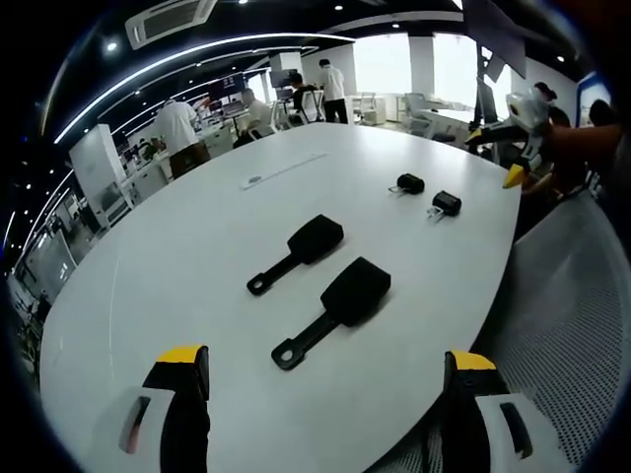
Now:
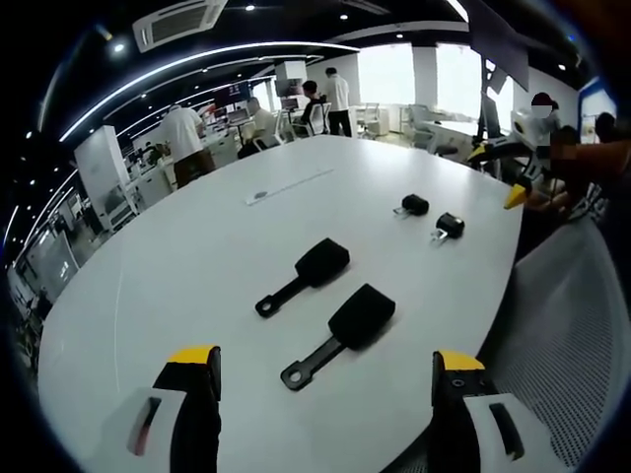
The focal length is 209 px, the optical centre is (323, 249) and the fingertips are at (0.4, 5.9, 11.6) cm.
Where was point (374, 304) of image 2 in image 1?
[368, 278]
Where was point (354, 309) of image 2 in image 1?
[348, 283]
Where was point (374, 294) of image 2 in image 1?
[368, 267]
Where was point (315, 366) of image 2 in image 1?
[308, 343]
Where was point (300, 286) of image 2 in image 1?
[292, 263]
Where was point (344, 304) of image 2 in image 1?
[337, 278]
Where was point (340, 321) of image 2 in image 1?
[333, 296]
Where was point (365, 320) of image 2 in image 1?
[360, 295]
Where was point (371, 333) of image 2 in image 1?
[366, 308]
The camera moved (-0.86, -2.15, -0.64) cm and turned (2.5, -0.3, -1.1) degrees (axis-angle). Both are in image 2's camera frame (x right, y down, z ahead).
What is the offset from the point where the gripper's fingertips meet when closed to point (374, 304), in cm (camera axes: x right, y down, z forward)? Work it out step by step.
Match in image 1: (368, 278)
Lens distortion: too large to triangulate
Depth ~ 22.9 cm
Right of the camera ~ 5.8 cm
Down from the camera ~ 6.3 cm
Offset = (right, down, depth) - fingertips = (5.8, 6.3, 22.9) - (0.4, 5.9, 11.6) = (5.4, 0.4, 11.3) cm
Between the fingers? no
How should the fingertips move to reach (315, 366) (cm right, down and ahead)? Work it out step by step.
Match in image 1: (308, 343)
Lens distortion: too large to triangulate
Depth ~ 20.8 cm
Right of the camera ~ -0.9 cm
Down from the camera ~ 13.0 cm
Offset = (right, down, depth) - fingertips = (-0.9, 13.0, 20.8) - (0.4, 5.9, 11.6) = (-1.3, 7.1, 9.2) cm
Between the fingers? no
